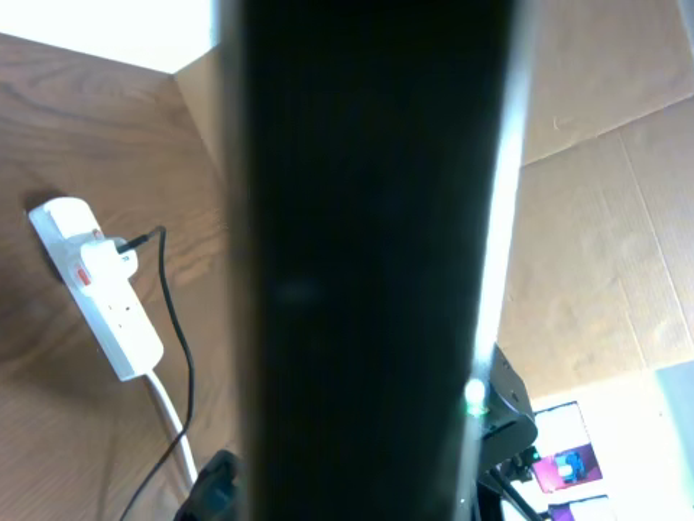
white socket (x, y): [94, 282]
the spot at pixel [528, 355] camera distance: 83.7 centimeters
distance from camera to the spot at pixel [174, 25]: 70.5 centimeters
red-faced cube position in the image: no red-faced cube in view
